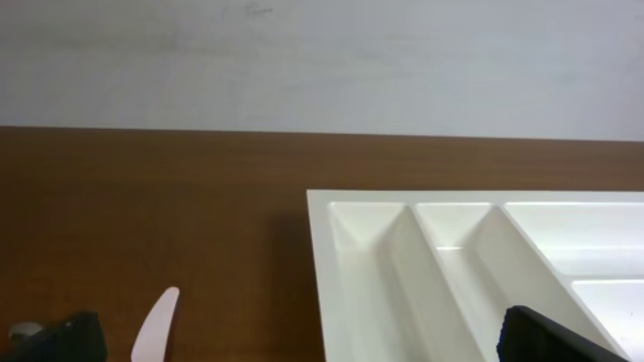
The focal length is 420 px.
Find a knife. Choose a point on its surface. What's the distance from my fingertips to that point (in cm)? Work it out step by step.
Where the fingertips would meet: pixel (301, 330), depth ≈ 9.5 cm
Knife: pixel (151, 343), depth ≈ 28.4 cm
Ahead = object depth - fingertip depth = 28.4 - 9.5 = 18.9 cm
Right of the fingertips ≈ -10.4 cm
Down from the fingertips ≈ 7.6 cm
Total distance = √(ahead² + right² + down²) = √(18.9² + (-10.4)² + 7.6²) = 22.9 cm
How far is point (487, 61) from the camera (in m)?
0.583
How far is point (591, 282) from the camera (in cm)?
29.9
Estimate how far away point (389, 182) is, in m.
0.499
